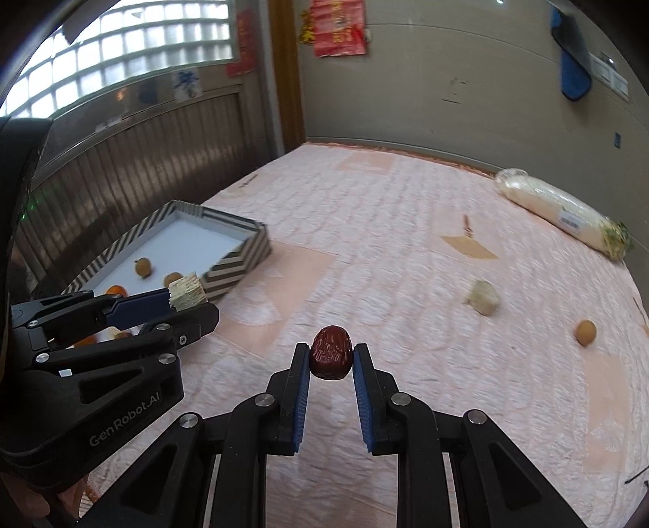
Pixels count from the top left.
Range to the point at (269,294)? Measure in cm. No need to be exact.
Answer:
23
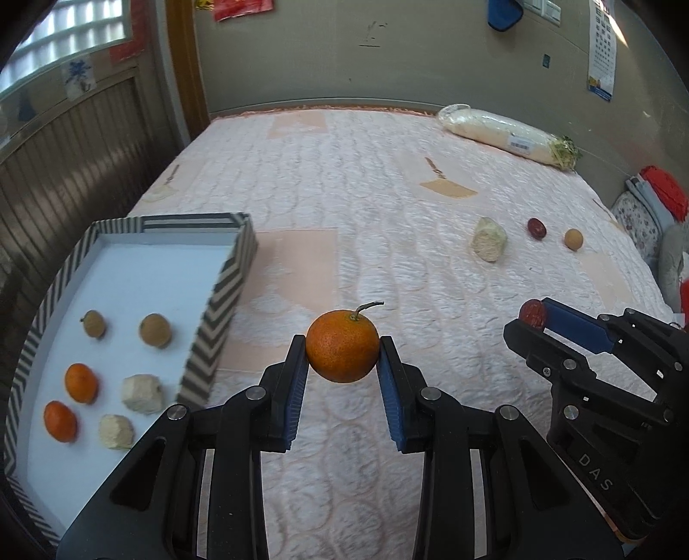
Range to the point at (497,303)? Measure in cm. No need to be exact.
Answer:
19
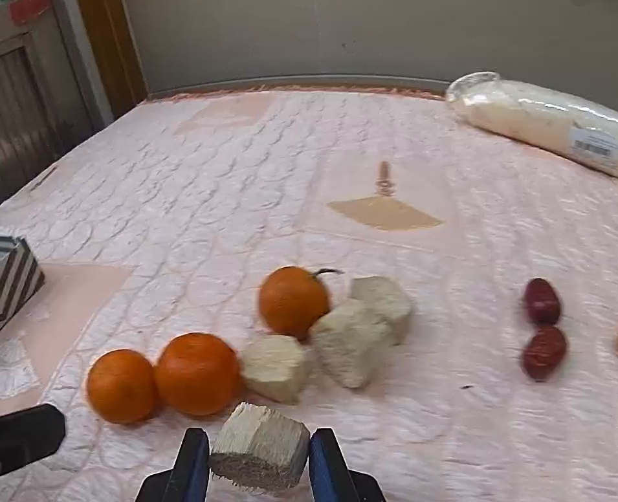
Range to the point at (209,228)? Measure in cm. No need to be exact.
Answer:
26
